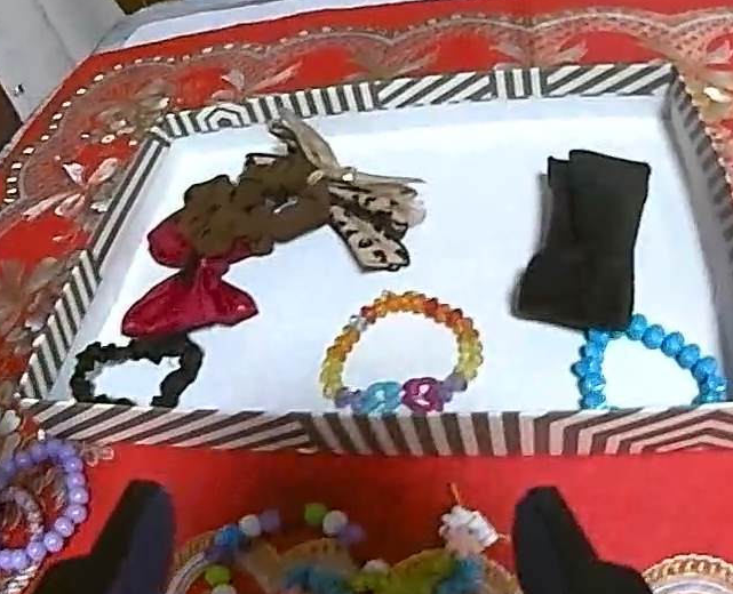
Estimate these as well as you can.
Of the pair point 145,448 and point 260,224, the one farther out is point 260,224.
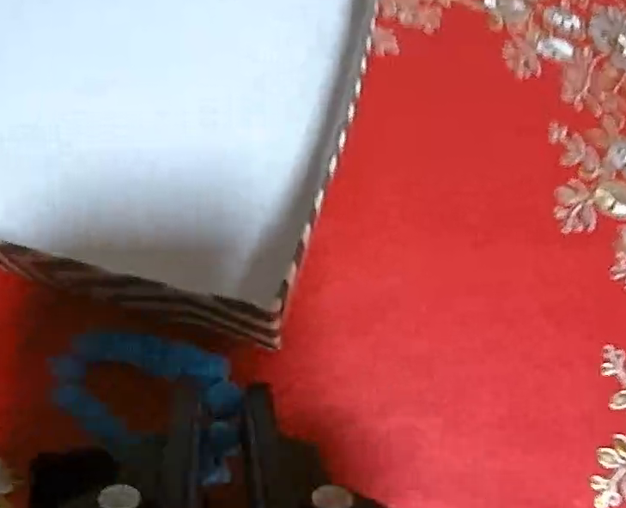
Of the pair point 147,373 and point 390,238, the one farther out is point 390,238.
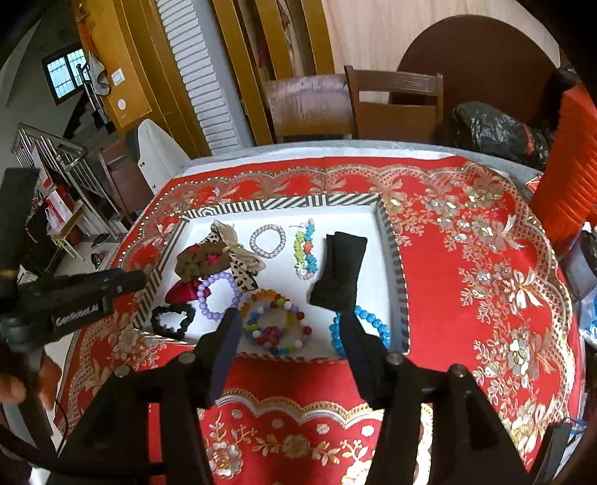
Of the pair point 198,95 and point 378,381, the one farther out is point 198,95.
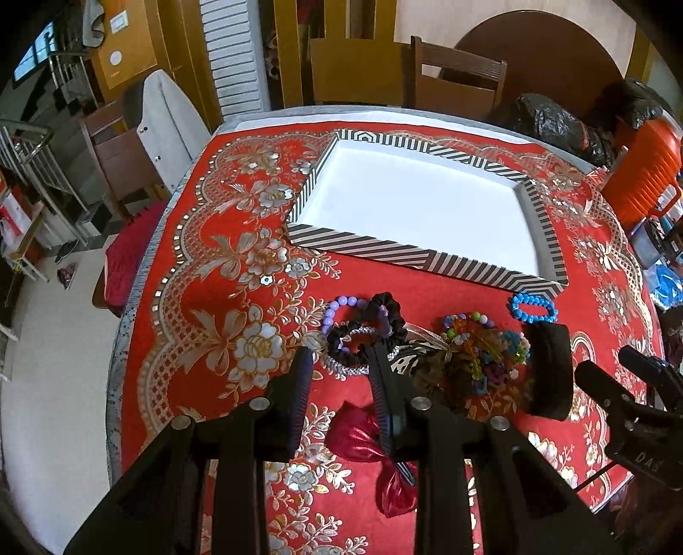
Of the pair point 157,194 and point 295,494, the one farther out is point 157,194.
